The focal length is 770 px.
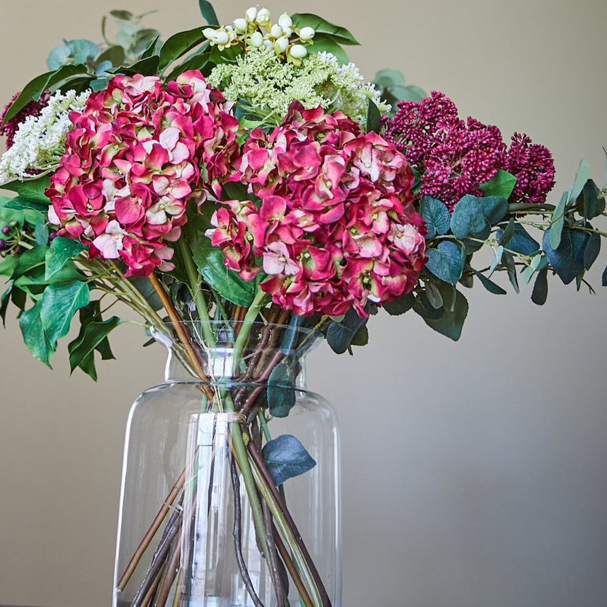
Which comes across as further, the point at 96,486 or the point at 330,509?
the point at 96,486

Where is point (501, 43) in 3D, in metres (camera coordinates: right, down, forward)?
(0.40, -0.53, 1.56)

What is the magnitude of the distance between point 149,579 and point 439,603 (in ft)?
2.57

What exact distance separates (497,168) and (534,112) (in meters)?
0.94

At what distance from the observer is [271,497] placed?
676mm

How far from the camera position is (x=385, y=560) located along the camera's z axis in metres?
1.34

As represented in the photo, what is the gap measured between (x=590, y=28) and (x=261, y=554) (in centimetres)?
131

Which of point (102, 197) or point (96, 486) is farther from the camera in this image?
point (96, 486)

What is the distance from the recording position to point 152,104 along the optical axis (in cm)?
63

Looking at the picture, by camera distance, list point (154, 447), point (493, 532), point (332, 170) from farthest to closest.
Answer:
point (493, 532) > point (154, 447) > point (332, 170)

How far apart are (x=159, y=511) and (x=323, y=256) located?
0.29 meters

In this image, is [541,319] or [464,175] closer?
[464,175]

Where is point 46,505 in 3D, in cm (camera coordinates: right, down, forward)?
(-47, 37, 142)

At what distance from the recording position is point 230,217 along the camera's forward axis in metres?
0.60

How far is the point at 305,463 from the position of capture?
69cm

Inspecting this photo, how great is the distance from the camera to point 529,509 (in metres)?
1.33

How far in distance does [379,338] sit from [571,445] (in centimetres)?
39

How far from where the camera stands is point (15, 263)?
75 cm

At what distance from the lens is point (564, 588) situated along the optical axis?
1.29 m

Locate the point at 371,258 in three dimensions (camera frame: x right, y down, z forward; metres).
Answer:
(0.05, -0.03, 0.58)

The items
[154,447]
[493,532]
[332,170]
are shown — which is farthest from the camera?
[493,532]

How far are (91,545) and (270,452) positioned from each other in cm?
84

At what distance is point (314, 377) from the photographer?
145 cm
